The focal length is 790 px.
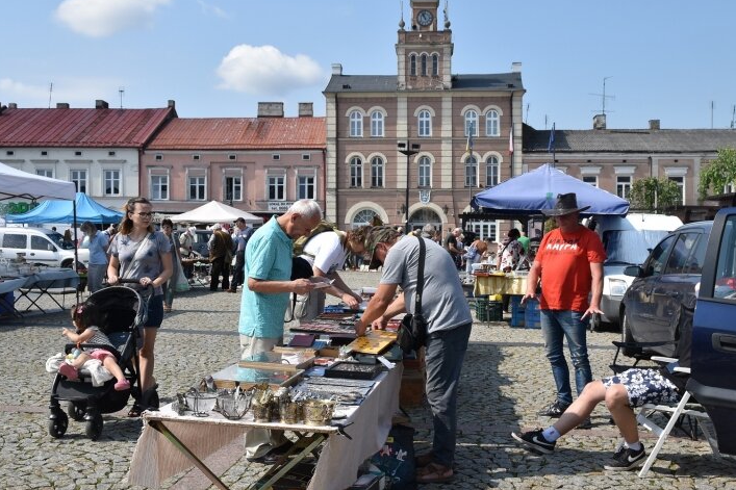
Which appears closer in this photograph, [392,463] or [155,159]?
[392,463]

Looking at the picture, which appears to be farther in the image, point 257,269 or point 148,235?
point 148,235

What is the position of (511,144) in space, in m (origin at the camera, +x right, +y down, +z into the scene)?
(7.19, -5.05, 39.59)

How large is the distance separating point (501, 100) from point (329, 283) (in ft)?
138

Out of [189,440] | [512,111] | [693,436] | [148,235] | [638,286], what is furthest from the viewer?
[512,111]

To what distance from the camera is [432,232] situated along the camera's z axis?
32.6 ft

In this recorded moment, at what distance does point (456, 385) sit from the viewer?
5.05 meters

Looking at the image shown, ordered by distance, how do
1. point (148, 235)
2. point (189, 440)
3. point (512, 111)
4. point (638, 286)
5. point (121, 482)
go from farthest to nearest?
point (512, 111) → point (638, 286) → point (148, 235) → point (121, 482) → point (189, 440)

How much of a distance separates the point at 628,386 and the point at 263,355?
2.36 meters

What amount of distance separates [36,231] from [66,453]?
2156 centimetres

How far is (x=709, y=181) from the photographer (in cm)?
4068

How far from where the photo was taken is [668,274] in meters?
9.08

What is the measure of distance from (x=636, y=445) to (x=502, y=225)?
4066cm

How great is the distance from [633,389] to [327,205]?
41.8 meters

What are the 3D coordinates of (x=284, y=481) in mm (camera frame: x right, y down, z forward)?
(-456, 1295, 4334)

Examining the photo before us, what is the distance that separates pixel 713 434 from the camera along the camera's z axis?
6.10 m

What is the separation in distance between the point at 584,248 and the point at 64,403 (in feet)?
15.0

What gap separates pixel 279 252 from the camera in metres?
5.27

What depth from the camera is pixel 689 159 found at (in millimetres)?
47182

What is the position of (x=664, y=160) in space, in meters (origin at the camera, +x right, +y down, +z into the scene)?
(17.61, -5.01, 46.94)

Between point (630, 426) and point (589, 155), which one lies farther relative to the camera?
point (589, 155)

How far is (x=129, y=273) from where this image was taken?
6825 millimetres

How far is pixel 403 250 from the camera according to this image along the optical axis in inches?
196
